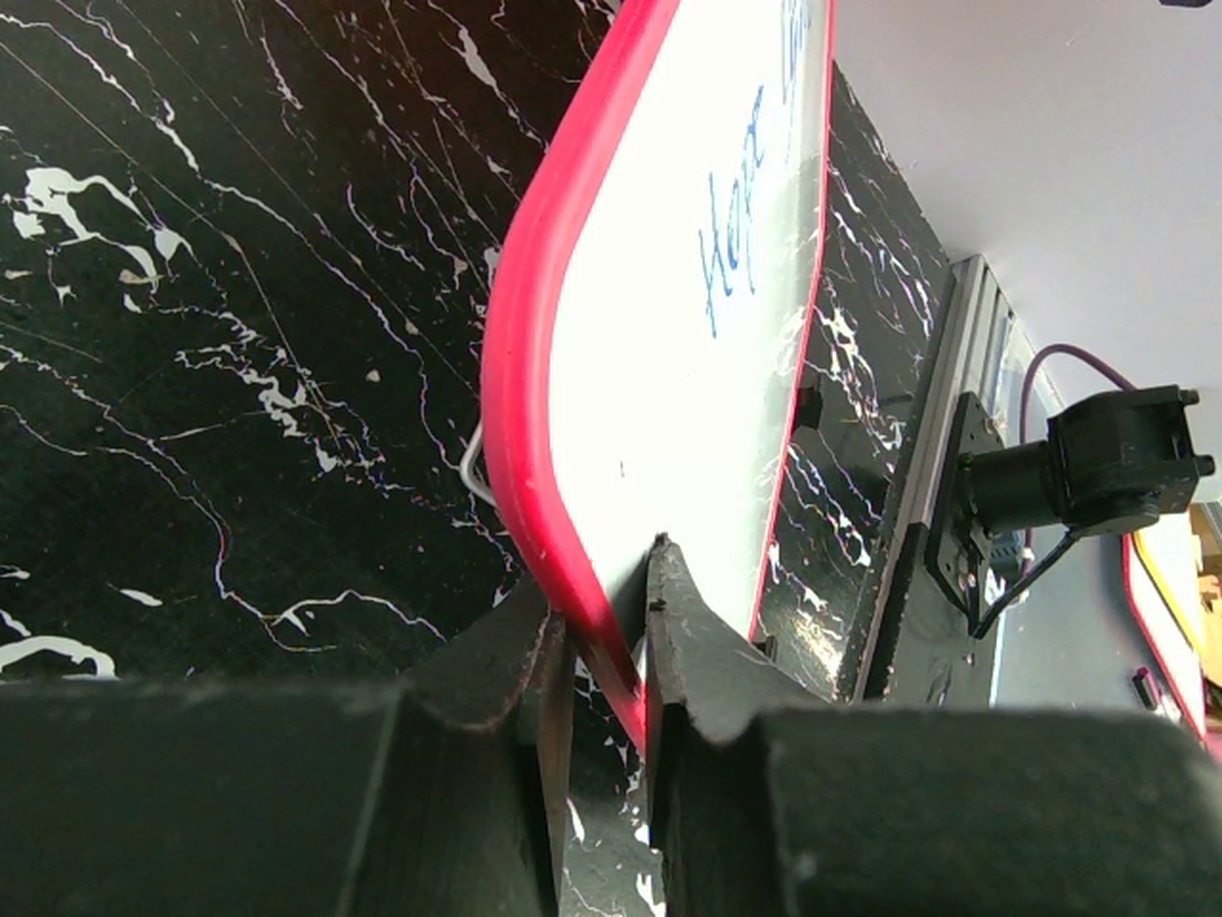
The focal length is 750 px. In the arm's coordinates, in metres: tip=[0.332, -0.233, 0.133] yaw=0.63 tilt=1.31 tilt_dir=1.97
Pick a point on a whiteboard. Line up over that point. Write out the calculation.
Whiteboard: pixel (659, 268)
Going straight down, the gripper lands at: (351, 628)
Gap right in the image ≈ -0.020 m (measured in the arm's xy plane; from this camera angle, the point appears right of the landing spot)
Gap up in the image ≈ 0.041 m
Image right, in the arm's axes = (cos(yaw), sin(yaw)) = (cos(0.63), sin(0.63)) = (0.808, 0.589)
Image up, in the arm's axes = (-sin(yaw), cos(yaw)) = (-0.589, 0.808)
Move = gap right × image right + gap up × image up = -0.020 × (0.808, 0.589) + 0.041 × (-0.589, 0.808) = (-0.040, 0.021) m
Goal = tip + move = (0.332, -0.233) + (-0.040, 0.021) = (0.292, -0.212) m
Length of the move = √((-0.040)² + 0.021²) = 0.045 m
Lined up before the move (within 0.02 m)? 0.045 ≥ 0.02, so no
